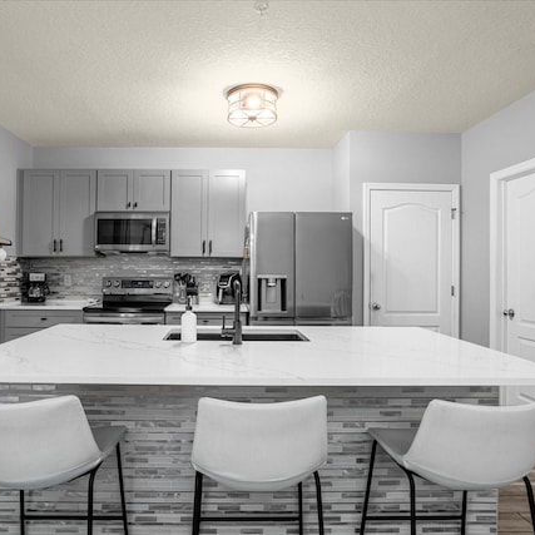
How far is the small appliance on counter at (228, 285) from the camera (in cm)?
469.9
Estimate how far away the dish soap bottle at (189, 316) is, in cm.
214.3
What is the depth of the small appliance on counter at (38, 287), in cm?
470.1
